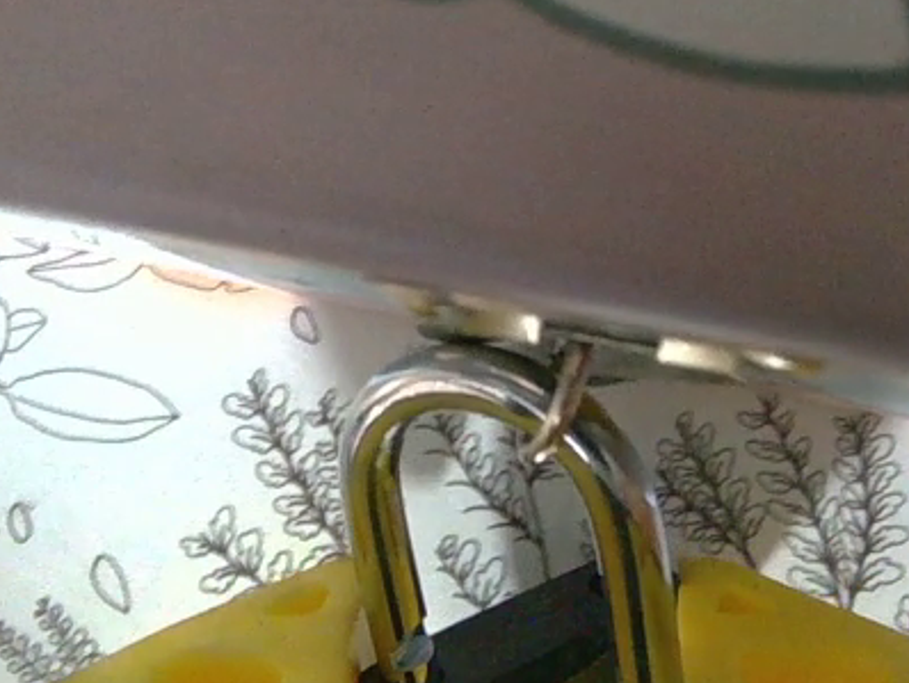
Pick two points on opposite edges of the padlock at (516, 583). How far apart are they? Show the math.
Real span ≈ 2.7 cm
Endpoints: (363, 594), (672, 573)
Apparent span = √((672 - 363)² + (594 - 573)²) = 310 px
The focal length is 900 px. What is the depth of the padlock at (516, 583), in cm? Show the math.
Depth = focal length · real span / apparent span = 900 · 2.7 / 310 = 7.8 cm
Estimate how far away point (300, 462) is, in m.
0.103
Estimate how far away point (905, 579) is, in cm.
9.9
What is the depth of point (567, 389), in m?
0.066
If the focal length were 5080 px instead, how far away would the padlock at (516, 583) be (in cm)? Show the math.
Depth = focal length · real span / apparent span = 5080 · 2.7 / 310 = 44.2 cm
